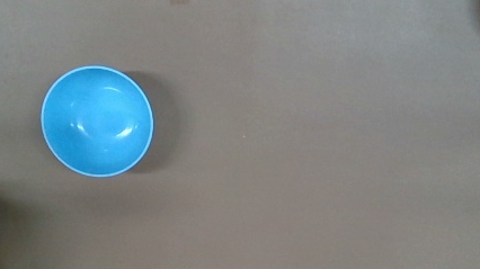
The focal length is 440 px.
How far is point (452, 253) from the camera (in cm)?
60.9
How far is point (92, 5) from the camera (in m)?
0.55
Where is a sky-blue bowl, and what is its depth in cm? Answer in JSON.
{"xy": [96, 115], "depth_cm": 56.6}
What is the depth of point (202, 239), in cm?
60.9
